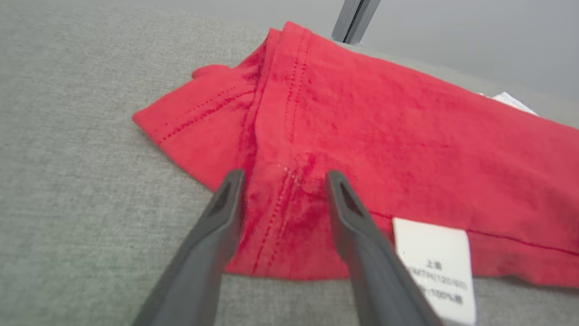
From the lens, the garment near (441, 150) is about 5 in away.
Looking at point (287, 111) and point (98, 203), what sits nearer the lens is point (98, 203).
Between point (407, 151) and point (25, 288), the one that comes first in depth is point (25, 288).
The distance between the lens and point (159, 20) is 8 in.
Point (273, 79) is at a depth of 6 in.
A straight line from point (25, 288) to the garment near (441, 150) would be 7 in long.
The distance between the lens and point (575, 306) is 5 in.
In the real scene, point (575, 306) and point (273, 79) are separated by 7 in, point to point.
